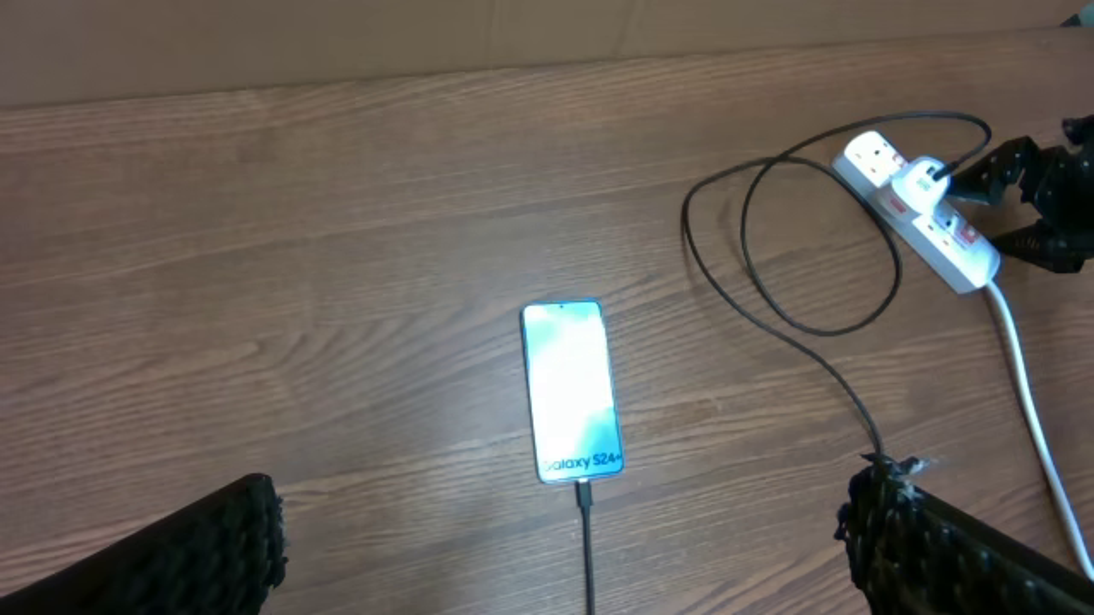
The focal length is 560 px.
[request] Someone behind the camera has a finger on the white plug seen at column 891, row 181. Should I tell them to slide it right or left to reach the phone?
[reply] Left
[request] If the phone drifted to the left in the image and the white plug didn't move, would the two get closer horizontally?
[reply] No
